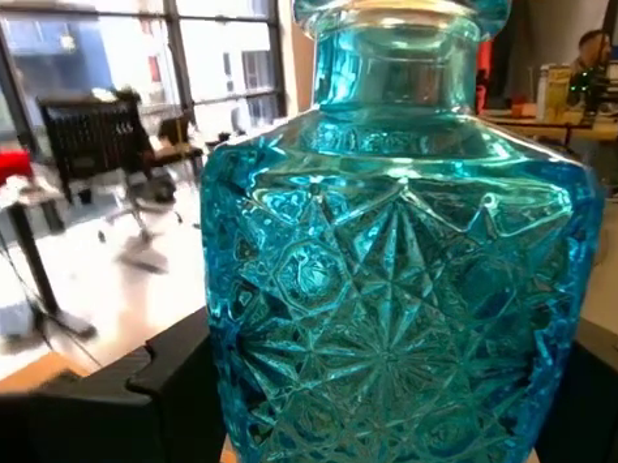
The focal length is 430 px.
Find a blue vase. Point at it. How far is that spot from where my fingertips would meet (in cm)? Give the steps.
Where the fingertips would meet: at (370, 308), depth ≈ 10.9 cm
Blue vase: at (399, 223), depth ≈ 6.7 cm
Ahead = object depth − fingertip depth = 6.7 − 10.9 = -4.2 cm
Right of the fingertips ≈ 0.0 cm
Down from the fingertips ≈ -2.0 cm
Total distance = √(ahead² + right² + down²) = √((-4.2)² + 0.0² + (-2.0)²) = 4.7 cm
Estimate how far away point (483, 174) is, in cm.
6.7
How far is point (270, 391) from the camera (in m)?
0.076
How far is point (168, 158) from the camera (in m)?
2.559
